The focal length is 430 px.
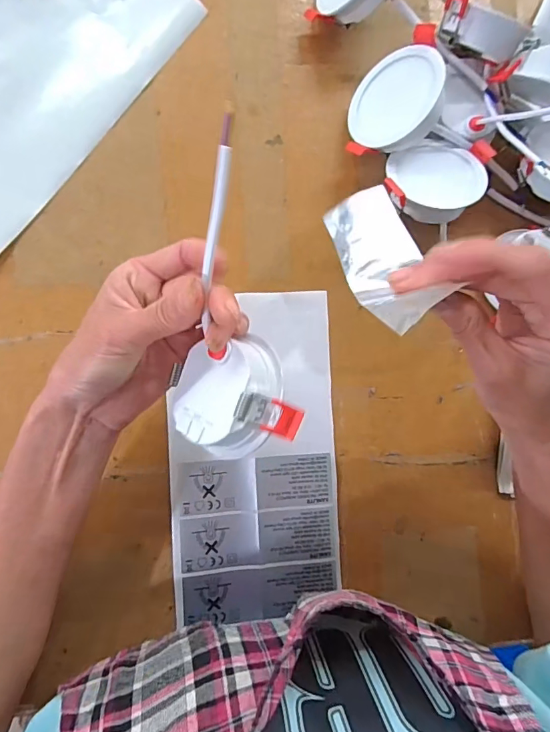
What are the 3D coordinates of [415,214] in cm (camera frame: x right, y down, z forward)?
(10.5, -11.4, 32.3)

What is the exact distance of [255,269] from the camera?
0.34m

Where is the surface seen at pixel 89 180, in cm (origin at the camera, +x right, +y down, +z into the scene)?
(-13.8, -13.8, 31.9)

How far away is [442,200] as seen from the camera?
12.20 inches

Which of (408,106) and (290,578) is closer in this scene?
(408,106)

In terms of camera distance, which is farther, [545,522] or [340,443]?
[340,443]

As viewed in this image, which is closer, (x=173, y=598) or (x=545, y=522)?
(x=545, y=522)

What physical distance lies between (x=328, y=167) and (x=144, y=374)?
222 mm

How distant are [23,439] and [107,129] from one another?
0.23 metres

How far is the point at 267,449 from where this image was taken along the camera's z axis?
0.34m

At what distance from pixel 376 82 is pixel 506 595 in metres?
0.42

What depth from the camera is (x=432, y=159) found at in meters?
0.33

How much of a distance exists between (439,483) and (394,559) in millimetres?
72

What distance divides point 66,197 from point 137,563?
10.91 inches

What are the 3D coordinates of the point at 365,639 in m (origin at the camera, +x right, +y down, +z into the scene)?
(0.050, 0.152, 0.239)

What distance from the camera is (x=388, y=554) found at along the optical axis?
13.73 inches

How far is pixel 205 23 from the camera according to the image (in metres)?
0.33

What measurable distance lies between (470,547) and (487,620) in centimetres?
6.1

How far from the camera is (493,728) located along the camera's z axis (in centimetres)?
18.9

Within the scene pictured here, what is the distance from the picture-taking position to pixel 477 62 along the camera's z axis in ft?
1.07

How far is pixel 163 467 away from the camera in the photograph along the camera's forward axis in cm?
32.5
